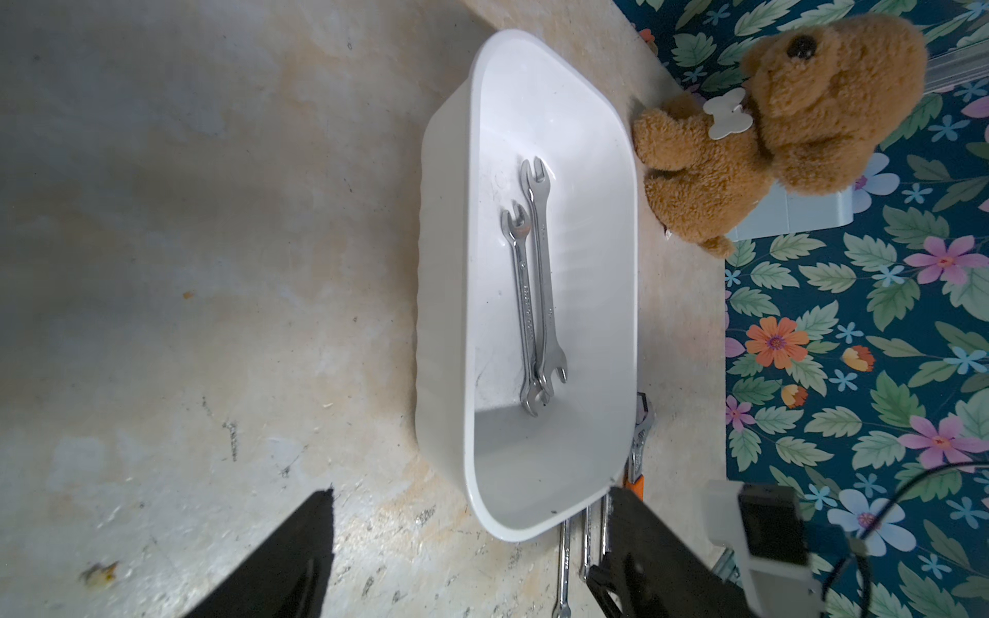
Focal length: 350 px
[request] What is the current distance between the fingertips and the silver wrench at (551, 359)? Use cm.
[reply] 18.1 cm.
[request] If the hand keeps moving straight where it points, how far until the fingertips are level with the white storage box at (530, 468)? Use cm.
[reply] 9.7 cm.
[request] Give the lateral move that would center the gripper on the white storage box at (530, 468). Use cm.
[reply] 3.1 cm right.
